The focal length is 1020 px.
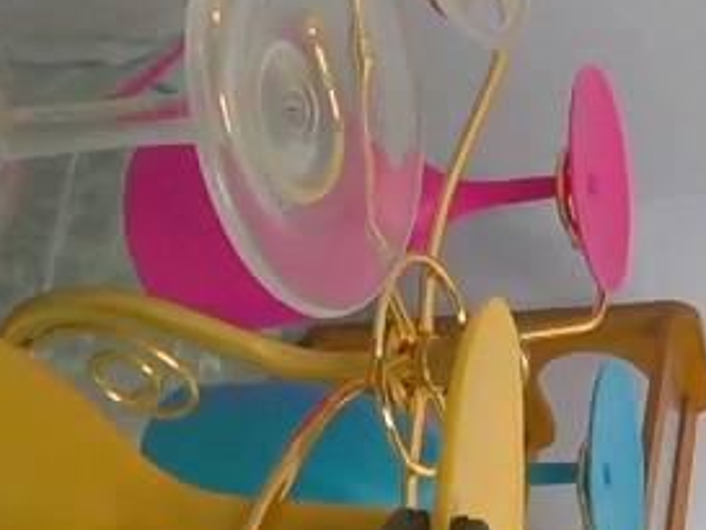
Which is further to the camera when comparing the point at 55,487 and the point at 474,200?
the point at 474,200

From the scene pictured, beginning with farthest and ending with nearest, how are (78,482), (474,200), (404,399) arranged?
(474,200)
(404,399)
(78,482)

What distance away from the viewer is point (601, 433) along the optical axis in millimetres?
316

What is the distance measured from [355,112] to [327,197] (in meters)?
0.020

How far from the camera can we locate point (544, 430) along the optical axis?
0.781 metres

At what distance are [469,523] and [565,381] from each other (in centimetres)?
66.5

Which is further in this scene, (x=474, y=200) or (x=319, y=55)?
(x=474, y=200)

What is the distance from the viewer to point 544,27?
57.6 centimetres

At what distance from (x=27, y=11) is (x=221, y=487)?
1.046ft

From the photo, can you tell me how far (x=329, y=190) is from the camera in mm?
181

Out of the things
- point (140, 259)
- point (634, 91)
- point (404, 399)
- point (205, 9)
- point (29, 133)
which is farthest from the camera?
point (634, 91)

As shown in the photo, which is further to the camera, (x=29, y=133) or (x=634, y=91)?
(x=634, y=91)

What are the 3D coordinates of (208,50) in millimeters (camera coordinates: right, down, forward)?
(-20, -30, 153)

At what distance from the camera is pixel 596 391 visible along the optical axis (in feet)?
1.018

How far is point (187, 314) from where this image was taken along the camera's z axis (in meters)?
0.273

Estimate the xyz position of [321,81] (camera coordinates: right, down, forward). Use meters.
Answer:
(-0.005, -0.031, 0.183)

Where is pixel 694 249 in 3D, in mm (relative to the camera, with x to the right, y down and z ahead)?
(283, -14, 821)

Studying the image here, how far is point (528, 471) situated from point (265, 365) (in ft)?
0.377

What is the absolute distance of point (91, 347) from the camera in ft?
0.992

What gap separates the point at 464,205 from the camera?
0.360 meters

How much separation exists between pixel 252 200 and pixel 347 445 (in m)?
0.211

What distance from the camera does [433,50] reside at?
0.629 metres

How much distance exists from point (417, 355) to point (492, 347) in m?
0.085
